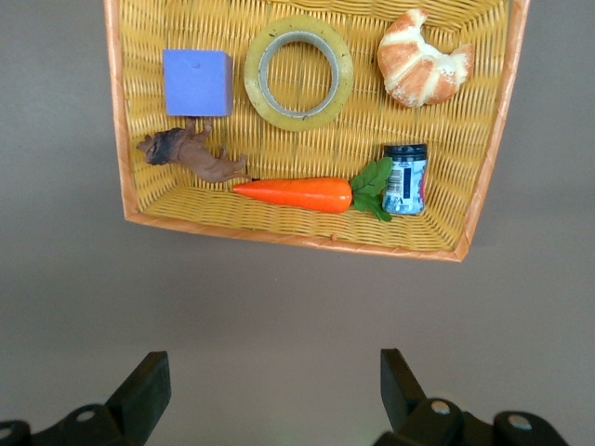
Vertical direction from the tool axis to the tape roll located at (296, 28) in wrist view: up
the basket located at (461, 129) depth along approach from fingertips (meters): 0.26
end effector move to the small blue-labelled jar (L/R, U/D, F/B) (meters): right by 0.13, then up by 0.07, then forward by 0.25
